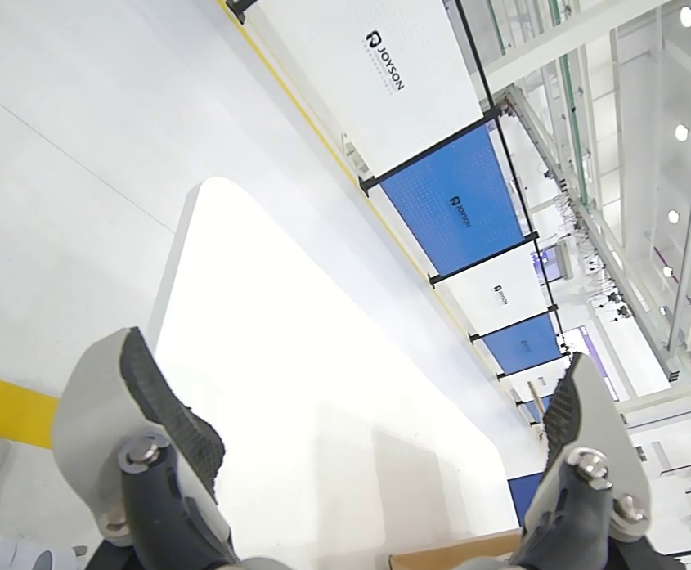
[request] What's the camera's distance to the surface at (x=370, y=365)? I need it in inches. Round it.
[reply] 18 in
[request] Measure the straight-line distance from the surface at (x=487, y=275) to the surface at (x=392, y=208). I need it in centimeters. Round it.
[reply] 133 cm
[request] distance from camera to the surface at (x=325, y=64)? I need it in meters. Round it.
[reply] 2.60 m
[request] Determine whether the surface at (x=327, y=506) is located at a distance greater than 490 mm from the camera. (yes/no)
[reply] No
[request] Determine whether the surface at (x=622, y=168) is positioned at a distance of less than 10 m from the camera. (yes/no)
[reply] Yes
